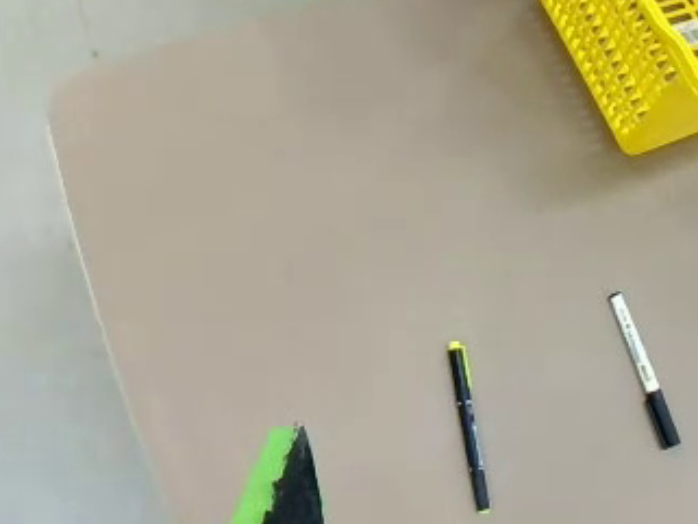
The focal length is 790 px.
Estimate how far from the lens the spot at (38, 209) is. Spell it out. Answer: One hundred forty-eight centimetres.
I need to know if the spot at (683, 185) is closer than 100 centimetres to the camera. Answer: Yes.
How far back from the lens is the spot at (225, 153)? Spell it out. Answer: Sixty-four centimetres.
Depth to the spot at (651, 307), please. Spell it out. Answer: Sixty-three centimetres.
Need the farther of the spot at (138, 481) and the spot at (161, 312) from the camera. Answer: The spot at (138, 481).
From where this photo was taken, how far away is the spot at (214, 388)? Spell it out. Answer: Fifty-nine centimetres.
